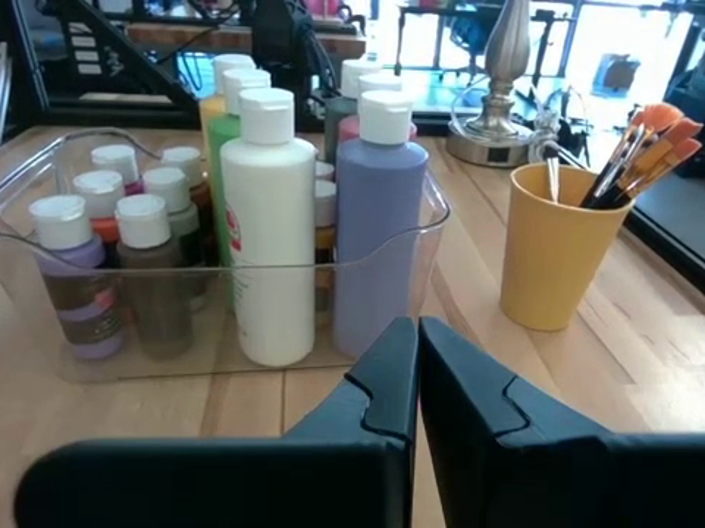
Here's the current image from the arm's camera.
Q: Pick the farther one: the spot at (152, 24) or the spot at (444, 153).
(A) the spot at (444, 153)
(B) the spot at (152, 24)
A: (B) the spot at (152, 24)
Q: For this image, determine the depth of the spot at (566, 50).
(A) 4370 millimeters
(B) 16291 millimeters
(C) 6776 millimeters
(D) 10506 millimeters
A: (A) 4370 millimeters
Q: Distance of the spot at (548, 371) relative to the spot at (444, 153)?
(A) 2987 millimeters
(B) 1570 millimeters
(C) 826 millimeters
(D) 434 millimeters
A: (D) 434 millimeters
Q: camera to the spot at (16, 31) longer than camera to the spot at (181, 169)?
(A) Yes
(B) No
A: (A) Yes
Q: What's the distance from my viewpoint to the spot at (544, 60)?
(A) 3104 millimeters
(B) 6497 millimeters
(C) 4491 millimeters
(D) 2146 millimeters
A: (C) 4491 millimeters
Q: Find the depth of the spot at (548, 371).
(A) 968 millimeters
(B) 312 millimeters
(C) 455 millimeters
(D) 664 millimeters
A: (B) 312 millimeters
